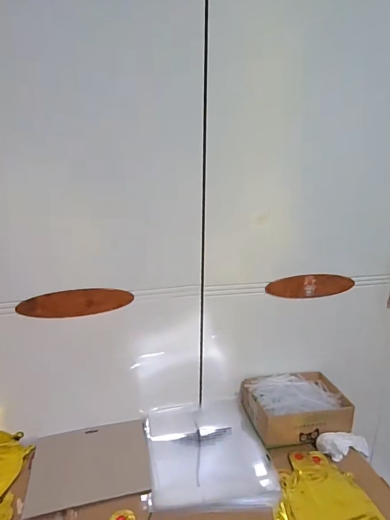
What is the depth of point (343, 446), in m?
0.626
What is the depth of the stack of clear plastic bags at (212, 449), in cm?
63.0
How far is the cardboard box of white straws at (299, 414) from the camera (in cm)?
70.0
